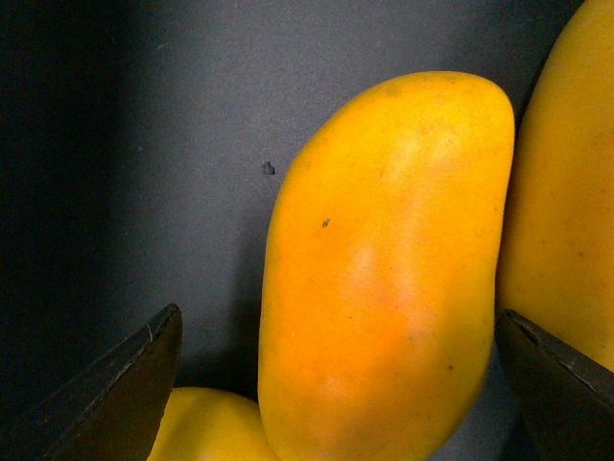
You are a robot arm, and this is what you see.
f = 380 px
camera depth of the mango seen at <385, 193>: 7.9 centimetres
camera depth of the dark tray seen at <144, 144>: 13.8 centimetres
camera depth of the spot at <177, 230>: 14.1 centimetres
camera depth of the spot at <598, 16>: 8.6 centimetres
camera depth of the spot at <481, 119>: 8.2 centimetres
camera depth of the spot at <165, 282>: 14.6 centimetres
